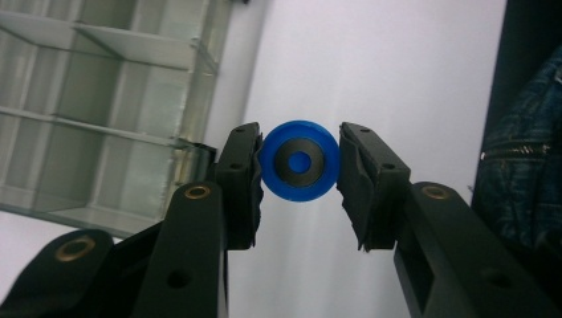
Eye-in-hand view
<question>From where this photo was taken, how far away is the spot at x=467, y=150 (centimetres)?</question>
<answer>16.4 cm</answer>
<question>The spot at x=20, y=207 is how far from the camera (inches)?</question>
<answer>5.6 in</answer>
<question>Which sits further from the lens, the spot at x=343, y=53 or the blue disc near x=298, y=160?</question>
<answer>The spot at x=343, y=53</answer>
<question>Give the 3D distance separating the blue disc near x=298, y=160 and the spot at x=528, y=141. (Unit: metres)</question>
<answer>0.214 m</answer>
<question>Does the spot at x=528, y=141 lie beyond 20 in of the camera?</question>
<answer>No</answer>
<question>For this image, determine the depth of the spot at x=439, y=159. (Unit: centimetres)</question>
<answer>16.5 cm</answer>
